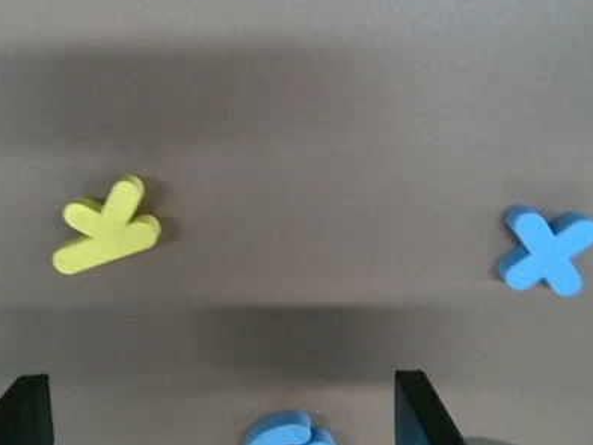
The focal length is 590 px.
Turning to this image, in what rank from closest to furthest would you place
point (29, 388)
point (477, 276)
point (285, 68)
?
point (29, 388)
point (285, 68)
point (477, 276)

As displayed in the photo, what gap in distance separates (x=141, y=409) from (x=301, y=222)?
0.09 metres

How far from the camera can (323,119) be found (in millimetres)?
169

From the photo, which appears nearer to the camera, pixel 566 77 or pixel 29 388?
pixel 29 388

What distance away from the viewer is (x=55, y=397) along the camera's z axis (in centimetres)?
20.1

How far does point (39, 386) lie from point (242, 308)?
0.07 metres

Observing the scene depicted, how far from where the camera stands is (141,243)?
0.573ft

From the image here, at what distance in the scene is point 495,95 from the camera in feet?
0.55

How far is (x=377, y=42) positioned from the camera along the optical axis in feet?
0.53

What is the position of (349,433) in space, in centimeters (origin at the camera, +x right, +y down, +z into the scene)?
(1.7, 7.1, 20.5)

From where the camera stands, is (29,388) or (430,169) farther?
(430,169)

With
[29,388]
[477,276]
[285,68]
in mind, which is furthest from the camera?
[477,276]

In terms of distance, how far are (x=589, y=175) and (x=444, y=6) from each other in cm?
6.6

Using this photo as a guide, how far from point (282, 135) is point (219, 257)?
44 millimetres

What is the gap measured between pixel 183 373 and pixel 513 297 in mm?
109

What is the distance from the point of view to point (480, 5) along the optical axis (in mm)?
159

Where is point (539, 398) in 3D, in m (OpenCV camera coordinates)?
(0.079, 0.057, 0.199)

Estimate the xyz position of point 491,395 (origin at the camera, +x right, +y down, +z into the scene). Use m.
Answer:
(0.063, 0.056, 0.199)

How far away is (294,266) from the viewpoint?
185 mm

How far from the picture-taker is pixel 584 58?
163mm

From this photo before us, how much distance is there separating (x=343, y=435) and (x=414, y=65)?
4.89 inches

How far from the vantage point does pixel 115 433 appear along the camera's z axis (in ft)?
0.68
